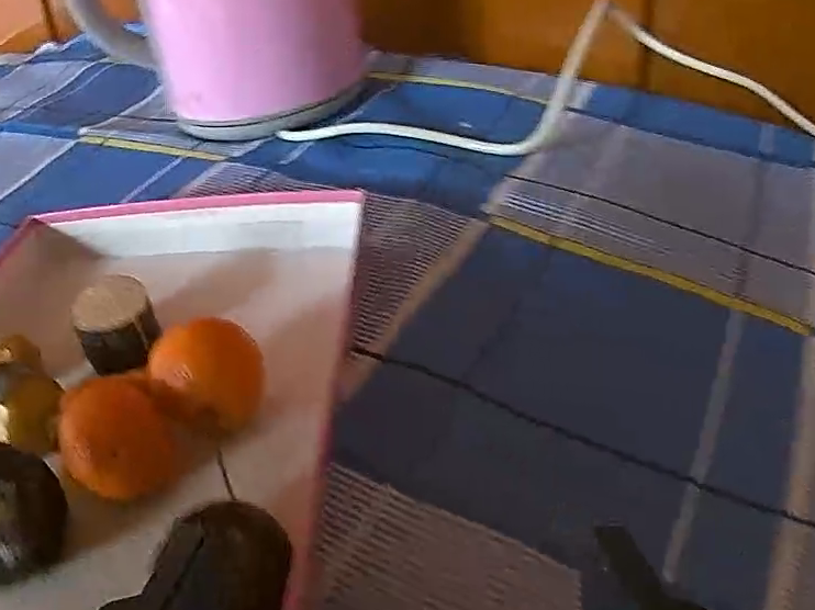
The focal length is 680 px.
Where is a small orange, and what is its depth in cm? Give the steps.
Location: (205, 368)
Edges: (164, 334), (256, 411)
Size in the image = √((256 - 164)² + (411 - 334)²) = 120 px
Physical size ≈ 4.1 cm
Distance from the camera = focal length × physical size / size in the image = 680 × 4.1 / 120 = 23.2 cm
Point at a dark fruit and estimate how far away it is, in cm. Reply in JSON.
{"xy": [4, 517], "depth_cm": 18.4}
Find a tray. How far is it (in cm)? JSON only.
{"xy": [272, 259], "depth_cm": 31.4}
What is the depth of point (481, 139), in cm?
39.8
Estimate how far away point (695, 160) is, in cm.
37.8
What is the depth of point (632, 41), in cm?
44.5
